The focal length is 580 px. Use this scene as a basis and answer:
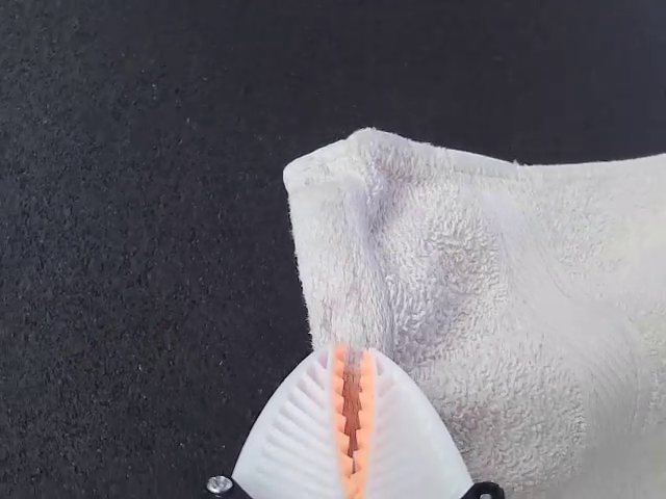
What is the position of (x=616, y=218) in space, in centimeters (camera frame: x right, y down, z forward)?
(8.3, -1.3, 16.8)

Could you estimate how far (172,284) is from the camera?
17.8 centimetres

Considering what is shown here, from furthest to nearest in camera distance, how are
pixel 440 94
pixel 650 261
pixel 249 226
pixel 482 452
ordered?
pixel 440 94, pixel 249 226, pixel 650 261, pixel 482 452

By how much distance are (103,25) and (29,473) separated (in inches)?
6.89

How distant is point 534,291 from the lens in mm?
155

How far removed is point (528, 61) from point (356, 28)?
0.079m

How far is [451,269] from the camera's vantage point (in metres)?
0.151

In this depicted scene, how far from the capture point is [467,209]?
0.518ft

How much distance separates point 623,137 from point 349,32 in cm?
13.4

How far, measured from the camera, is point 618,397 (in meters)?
0.146

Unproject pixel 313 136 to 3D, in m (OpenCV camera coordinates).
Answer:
(-0.016, -0.044, 0.201)

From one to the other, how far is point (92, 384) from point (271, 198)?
8.9 cm

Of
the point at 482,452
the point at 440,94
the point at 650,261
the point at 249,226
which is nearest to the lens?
the point at 482,452

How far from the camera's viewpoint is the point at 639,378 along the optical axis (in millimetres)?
148

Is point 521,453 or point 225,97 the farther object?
point 225,97

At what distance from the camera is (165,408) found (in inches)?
6.64

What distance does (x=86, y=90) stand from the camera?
187mm

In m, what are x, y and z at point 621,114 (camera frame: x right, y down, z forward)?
(0.126, -0.070, 0.241)

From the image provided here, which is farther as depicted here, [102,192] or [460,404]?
[102,192]

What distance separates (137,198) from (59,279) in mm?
40

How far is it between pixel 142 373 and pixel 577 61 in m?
0.230

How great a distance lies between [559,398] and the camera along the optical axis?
5.69 inches
